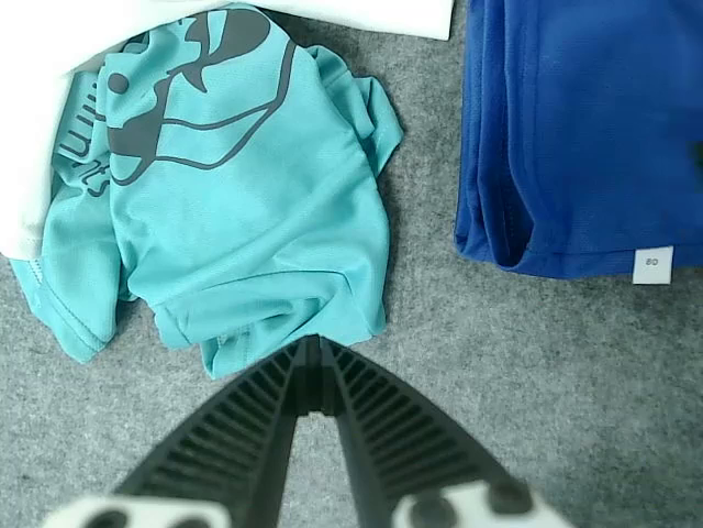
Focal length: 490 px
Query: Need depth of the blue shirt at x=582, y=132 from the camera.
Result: 21.8 cm.
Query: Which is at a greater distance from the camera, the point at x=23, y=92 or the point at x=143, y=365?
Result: The point at x=143, y=365.
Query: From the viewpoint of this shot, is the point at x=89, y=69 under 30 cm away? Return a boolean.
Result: True
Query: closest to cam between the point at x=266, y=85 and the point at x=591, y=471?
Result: The point at x=266, y=85.
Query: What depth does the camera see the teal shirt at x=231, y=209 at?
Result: 24.5 cm.
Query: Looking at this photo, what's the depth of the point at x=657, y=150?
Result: 21.6 cm.
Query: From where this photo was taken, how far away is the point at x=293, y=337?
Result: 25.7 cm.
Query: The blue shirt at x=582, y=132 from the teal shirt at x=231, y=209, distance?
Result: 16.6 cm.
